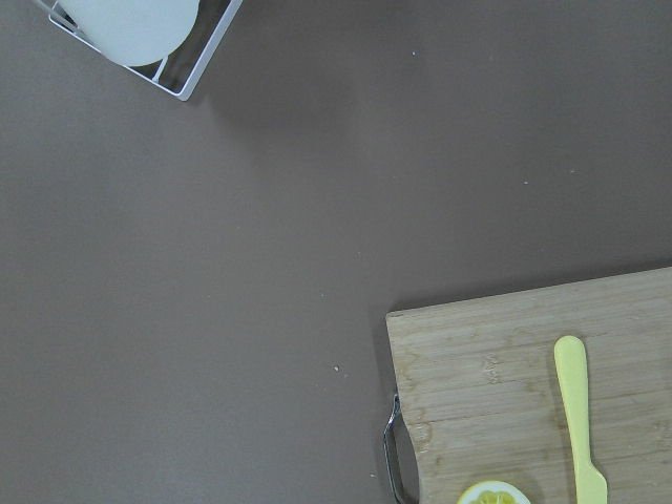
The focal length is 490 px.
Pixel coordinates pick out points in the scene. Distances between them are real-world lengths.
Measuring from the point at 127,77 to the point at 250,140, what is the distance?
4.58 inches

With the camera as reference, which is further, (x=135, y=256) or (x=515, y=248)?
(x=135, y=256)

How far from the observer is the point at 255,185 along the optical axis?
394mm

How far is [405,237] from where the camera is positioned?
383mm

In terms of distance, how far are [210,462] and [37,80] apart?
0.350m

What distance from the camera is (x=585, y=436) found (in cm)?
35.1

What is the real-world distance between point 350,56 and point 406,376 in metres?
0.253

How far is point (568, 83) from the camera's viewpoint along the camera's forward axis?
14.62 inches

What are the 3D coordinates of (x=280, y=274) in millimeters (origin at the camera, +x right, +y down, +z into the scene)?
(-45, 16, 393)

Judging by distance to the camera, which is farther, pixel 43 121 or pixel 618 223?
pixel 43 121

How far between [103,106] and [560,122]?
1.199ft

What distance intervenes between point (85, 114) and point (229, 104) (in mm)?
123

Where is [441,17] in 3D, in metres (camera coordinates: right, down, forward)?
(0.082, -0.185, 0.379)

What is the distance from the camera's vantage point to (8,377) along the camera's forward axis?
0.415 m

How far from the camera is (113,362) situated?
1.332ft

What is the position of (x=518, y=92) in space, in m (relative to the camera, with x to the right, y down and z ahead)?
(0.139, -0.124, 0.375)

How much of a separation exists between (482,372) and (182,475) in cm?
25.7

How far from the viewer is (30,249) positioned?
0.411 m

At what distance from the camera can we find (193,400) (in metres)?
0.401

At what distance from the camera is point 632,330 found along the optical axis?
35.4 cm

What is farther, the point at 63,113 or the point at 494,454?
the point at 63,113
